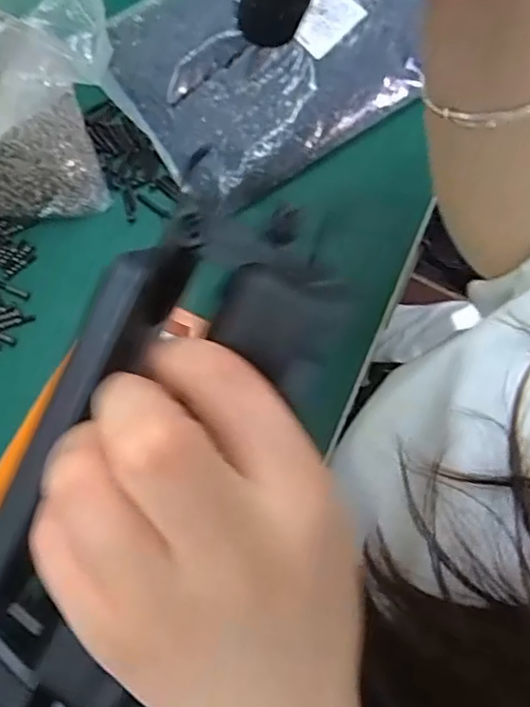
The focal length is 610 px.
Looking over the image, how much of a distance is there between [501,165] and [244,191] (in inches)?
6.29

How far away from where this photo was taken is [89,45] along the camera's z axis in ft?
1.254

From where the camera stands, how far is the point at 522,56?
24.0cm

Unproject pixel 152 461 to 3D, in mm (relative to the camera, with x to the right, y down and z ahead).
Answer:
(-23, 22, 121)

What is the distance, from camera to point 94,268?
0.408m

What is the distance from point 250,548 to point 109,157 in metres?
0.367

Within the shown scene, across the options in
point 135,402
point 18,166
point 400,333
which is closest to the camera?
point 135,402

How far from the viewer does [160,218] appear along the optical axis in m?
0.427

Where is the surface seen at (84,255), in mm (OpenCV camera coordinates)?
(-128, -69, 411)

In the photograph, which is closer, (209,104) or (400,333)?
(209,104)

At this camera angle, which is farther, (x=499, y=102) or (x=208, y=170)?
(x=208, y=170)

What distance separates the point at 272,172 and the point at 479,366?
8.70 inches

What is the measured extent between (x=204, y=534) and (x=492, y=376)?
0.587ft

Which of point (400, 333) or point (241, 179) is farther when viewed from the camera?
point (400, 333)

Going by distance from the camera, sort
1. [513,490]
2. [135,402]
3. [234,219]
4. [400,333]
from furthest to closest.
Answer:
[400,333], [234,219], [513,490], [135,402]

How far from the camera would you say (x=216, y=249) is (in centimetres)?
42.3

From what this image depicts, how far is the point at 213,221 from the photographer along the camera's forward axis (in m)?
0.423

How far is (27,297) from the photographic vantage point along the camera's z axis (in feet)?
1.291

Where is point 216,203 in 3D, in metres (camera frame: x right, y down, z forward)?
(-0.036, -0.106, 0.425)

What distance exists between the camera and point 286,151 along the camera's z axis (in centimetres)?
43.7

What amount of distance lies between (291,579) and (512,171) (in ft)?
0.961

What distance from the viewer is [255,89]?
44.1 cm

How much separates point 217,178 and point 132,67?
11.8 cm
